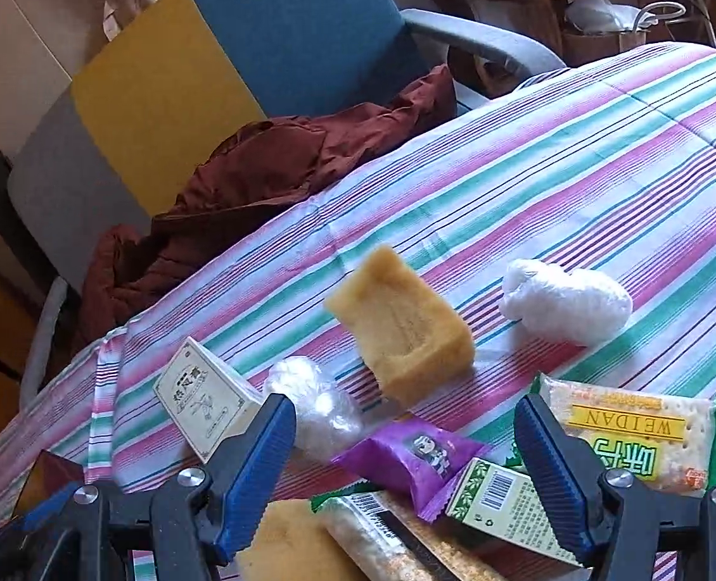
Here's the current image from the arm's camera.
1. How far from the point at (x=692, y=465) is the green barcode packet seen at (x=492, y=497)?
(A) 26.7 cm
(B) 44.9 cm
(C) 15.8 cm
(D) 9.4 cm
(D)
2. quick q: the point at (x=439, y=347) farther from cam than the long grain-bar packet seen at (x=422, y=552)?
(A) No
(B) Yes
(B)
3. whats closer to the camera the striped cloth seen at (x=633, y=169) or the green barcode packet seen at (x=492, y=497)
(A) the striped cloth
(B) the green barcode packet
(B)
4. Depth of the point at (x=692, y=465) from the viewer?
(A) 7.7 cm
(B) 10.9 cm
(B)
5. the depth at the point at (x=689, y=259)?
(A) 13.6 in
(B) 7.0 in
(B)
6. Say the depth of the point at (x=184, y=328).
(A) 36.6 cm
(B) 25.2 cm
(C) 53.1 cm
(A)
